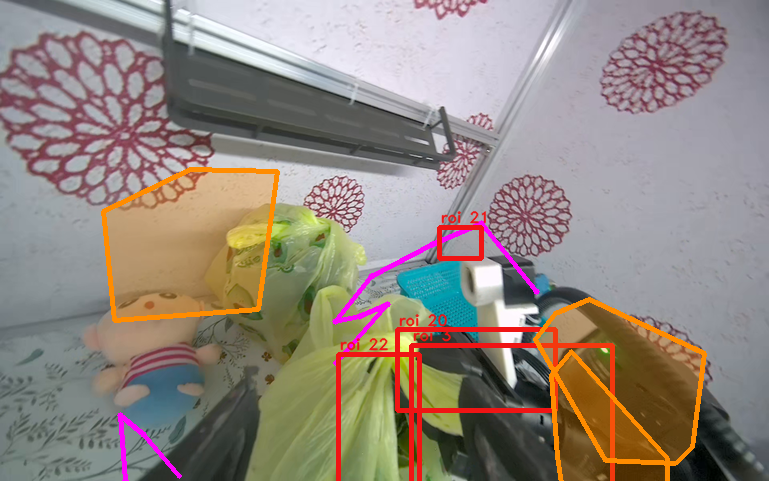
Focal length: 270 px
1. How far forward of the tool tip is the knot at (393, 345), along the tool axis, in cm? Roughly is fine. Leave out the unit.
8
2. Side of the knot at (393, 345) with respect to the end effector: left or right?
right
